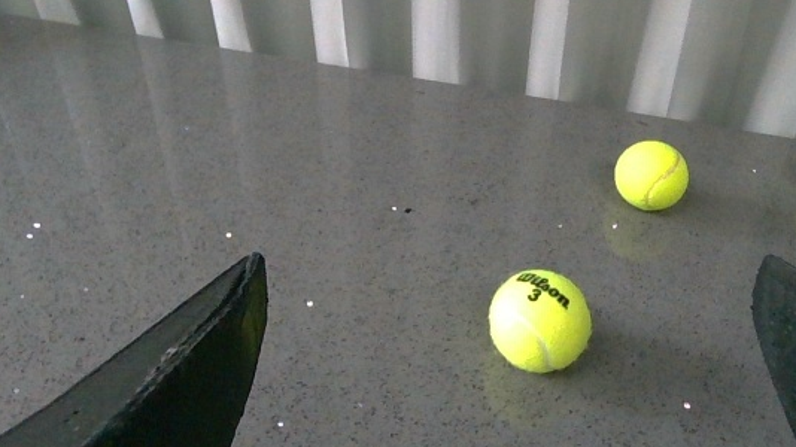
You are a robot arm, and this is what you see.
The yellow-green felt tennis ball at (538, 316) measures 6.6 cm across.
